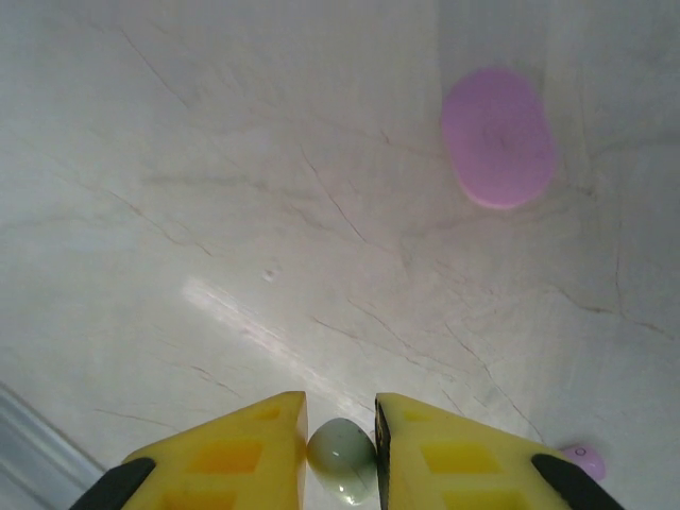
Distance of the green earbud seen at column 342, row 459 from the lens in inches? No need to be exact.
3 in
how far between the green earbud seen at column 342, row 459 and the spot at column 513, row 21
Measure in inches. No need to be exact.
8 in
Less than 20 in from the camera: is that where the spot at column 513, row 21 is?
Yes
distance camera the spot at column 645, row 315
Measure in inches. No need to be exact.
7 in
